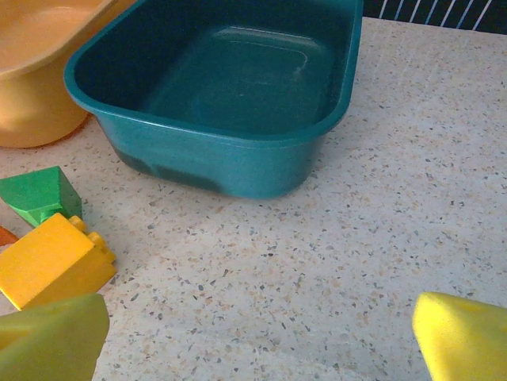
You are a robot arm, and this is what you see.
Operator: Suppose the right side of the image were blacked out. Would the studded yellow brick at pixel [51, 257] be hidden?
Robot: No
Operator: Which side of centre would the tilted green brick at pixel [36, 194] appear on in a copy of this photo wrongly mirrored left-to-right once, left or right?
Robot: Right
Operator: With y measured downward from the top of the image, whose center has the lower y number, the studded yellow brick at pixel [51, 257] or the tilted green brick at pixel [36, 194]?
Robot: The tilted green brick
